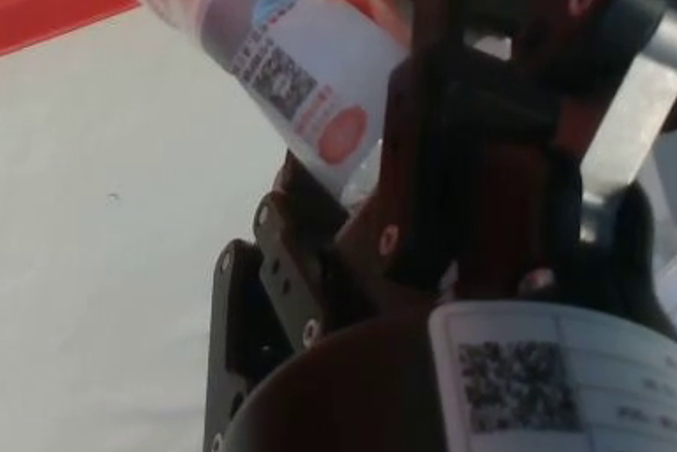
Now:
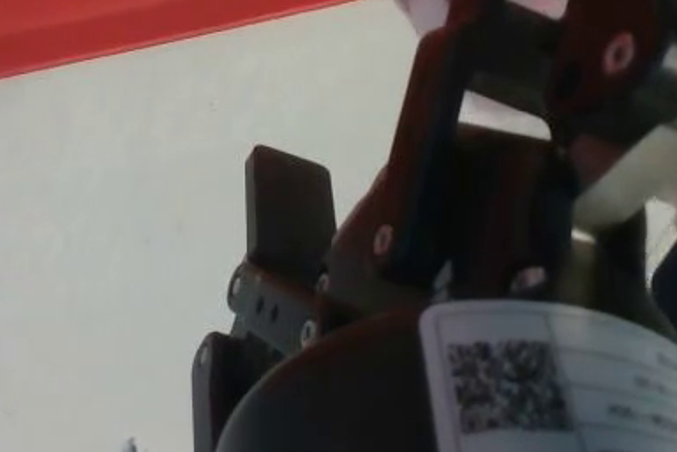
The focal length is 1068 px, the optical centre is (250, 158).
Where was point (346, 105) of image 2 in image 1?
[57, 138]
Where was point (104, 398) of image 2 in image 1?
out of view
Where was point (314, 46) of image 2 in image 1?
[22, 82]
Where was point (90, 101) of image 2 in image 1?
out of view
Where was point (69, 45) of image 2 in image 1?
out of view
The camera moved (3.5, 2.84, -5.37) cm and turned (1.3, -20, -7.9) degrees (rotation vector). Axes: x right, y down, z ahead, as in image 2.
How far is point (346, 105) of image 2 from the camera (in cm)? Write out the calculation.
Match in image 1: (57, 138)
Lens distortion: small
Corrected for the turn = (57, 138) rotated by (-1.3, 20, 7.9) degrees = (435, 162)
Parallax in x = 435 − 346 = 89 px
Pixels from centre = 435 − 250 = 185 px
Depth = (focal length × move right − pixels from centre × move ahead) / parallax = (1068 × 3.5 − 185 × (-5.37)) / 89 = (3738 − (-993.45)) / 89 = 4731.45 / 89 = 53.2 cm
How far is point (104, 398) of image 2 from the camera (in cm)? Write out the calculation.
Match in image 1: out of view, so can't triangulate
Estimated depth ≈ 64.0 cm
